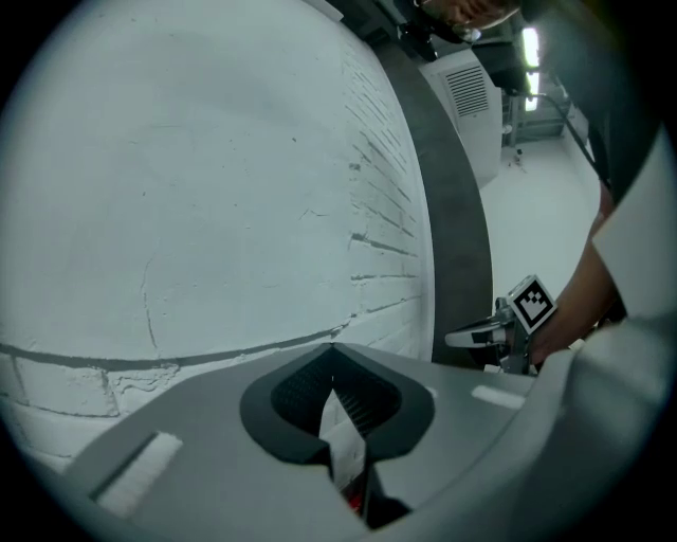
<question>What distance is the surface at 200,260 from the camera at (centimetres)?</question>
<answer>10.0 centimetres</answer>
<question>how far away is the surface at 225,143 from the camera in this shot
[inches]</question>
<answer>4.3 inches</answer>
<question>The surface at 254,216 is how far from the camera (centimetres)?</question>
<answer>13.5 centimetres</answer>
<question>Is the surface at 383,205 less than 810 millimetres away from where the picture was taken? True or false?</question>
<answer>true</answer>
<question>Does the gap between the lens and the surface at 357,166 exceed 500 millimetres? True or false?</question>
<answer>false</answer>
